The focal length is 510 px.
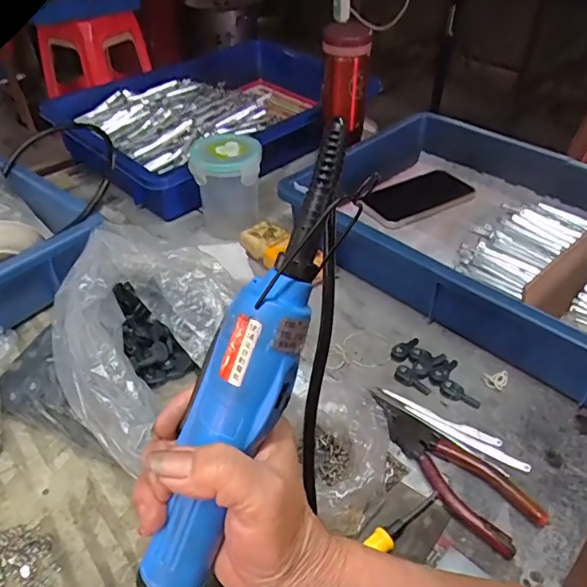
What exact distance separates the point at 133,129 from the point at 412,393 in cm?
49.6

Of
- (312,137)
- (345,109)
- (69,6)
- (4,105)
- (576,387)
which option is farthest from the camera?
(4,105)

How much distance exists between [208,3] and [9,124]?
35.77 inches

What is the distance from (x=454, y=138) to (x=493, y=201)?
100mm

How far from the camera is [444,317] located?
487 mm

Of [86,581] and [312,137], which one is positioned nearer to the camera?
[86,581]

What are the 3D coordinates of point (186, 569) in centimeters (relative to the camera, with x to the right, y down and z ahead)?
(-5.1, 13.0, 24.3)

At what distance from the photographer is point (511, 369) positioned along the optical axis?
1.486 ft

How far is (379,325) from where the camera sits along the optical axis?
0.508 m

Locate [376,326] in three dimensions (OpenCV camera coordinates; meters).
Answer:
(0.082, 0.033, 0.508)

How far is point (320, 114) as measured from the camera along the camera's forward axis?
2.259 feet

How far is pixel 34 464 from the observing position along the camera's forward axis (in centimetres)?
39.7

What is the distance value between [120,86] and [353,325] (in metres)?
0.495

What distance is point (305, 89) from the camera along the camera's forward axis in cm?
86.2

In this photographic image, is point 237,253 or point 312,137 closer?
point 237,253

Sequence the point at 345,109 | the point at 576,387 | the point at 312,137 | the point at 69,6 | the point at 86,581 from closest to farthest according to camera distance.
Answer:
the point at 86,581
the point at 576,387
the point at 345,109
the point at 312,137
the point at 69,6

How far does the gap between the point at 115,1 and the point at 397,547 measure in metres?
1.863

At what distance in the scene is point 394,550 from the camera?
343 mm

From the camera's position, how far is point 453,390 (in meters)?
0.439

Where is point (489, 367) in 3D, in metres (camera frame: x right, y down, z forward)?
(0.178, 0.067, 0.465)

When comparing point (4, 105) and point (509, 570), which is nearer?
point (509, 570)

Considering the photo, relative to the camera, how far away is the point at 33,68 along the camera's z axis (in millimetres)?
2009

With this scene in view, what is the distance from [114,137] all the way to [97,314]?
36.8cm
